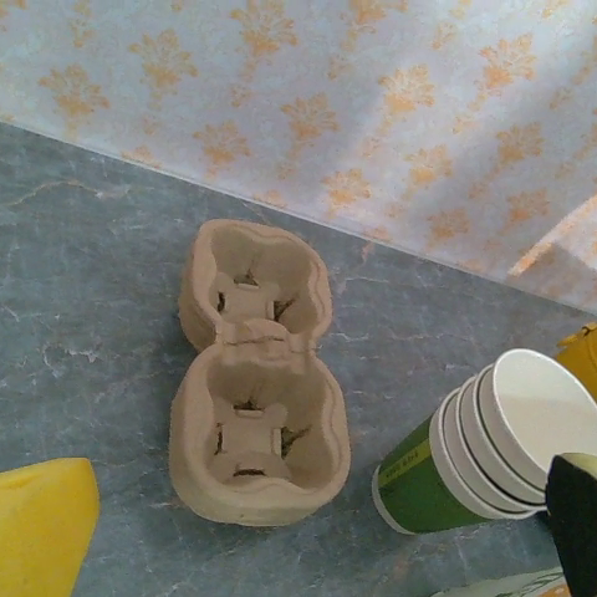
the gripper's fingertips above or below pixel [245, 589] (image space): above
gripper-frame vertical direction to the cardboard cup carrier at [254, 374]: down
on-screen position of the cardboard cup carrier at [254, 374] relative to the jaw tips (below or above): above
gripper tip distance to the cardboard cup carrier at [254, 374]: 234 millimetres
